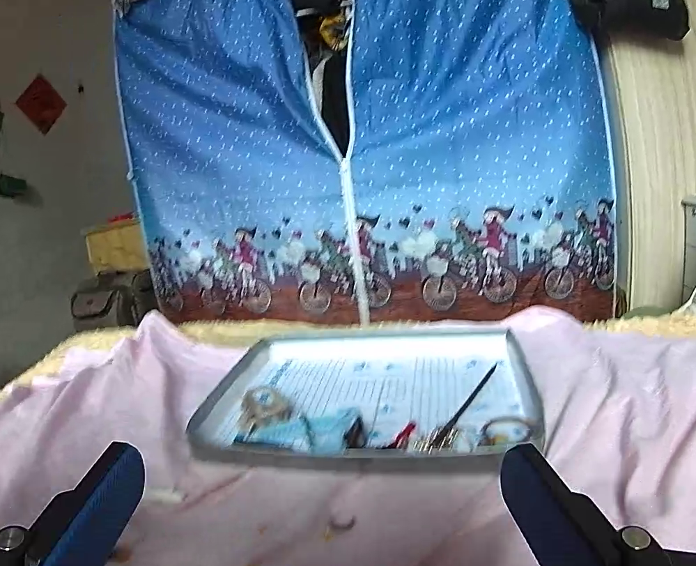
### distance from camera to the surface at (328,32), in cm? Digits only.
115

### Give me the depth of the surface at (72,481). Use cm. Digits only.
31

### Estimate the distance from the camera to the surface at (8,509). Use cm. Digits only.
23

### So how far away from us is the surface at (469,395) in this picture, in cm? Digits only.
44

